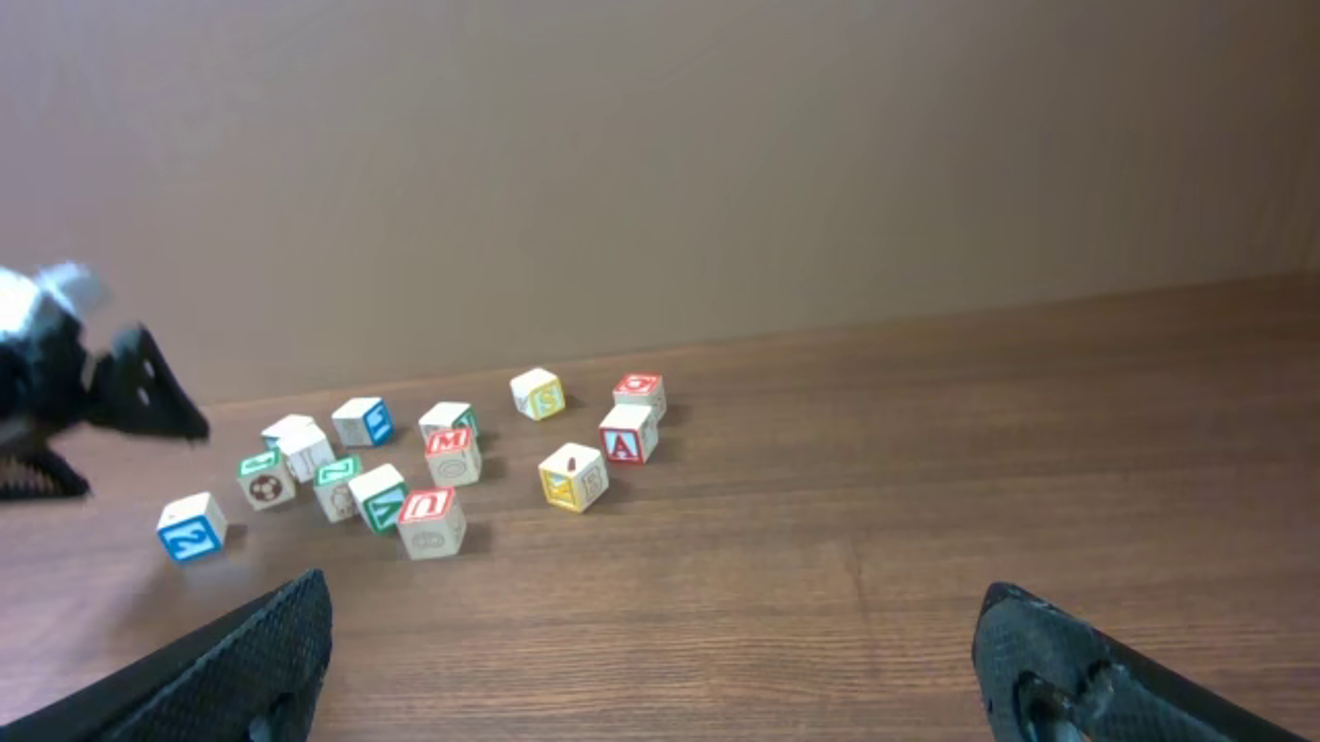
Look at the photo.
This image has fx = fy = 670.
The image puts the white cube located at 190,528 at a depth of 43.7 centimetres.
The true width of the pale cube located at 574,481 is 4.6 centimetres.
